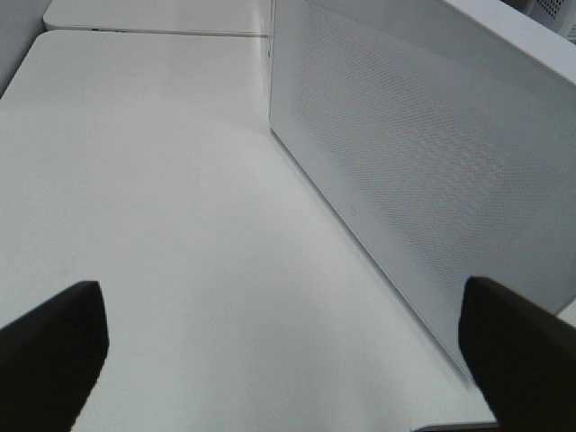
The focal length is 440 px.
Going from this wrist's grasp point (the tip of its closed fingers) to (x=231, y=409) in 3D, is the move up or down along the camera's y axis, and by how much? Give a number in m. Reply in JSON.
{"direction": "down", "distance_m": 0.126}

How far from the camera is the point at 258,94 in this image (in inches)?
23.31

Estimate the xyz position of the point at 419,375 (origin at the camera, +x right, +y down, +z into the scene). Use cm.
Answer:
(10.6, 14.2, 35.5)

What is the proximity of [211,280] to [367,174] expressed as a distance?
0.170 metres

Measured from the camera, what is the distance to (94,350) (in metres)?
0.112

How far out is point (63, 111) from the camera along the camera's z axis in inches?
21.78

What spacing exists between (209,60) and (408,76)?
406 millimetres

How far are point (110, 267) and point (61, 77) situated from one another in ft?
1.064

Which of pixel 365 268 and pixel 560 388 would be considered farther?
pixel 365 268

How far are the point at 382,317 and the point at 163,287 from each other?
0.640 ft

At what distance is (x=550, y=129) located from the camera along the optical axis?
0.740 ft

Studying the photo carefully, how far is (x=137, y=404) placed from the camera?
332mm

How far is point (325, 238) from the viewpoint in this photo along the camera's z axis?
0.440m

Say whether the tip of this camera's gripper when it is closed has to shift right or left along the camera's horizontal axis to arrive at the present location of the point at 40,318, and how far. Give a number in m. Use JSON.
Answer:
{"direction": "left", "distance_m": 0.052}

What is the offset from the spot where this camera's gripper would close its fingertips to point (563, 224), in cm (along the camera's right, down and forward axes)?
(14.6, -1.7, 11.6)

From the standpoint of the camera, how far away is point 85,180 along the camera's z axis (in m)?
0.479

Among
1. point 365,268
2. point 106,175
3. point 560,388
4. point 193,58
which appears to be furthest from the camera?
point 193,58

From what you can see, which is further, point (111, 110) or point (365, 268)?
point (111, 110)

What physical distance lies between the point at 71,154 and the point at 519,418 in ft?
1.673

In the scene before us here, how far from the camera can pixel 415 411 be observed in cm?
33.7

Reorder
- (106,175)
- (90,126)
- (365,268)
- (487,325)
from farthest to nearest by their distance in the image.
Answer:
(90,126), (106,175), (365,268), (487,325)

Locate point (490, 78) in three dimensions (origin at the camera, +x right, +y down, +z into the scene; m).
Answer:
(0.112, -0.065, 0.247)

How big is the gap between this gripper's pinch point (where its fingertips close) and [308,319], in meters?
0.273

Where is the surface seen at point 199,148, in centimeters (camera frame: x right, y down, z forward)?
(-10.2, -5.7, 52.0)

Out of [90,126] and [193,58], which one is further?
[193,58]

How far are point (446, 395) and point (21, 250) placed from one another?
391mm

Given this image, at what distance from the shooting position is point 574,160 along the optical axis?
0.220 meters
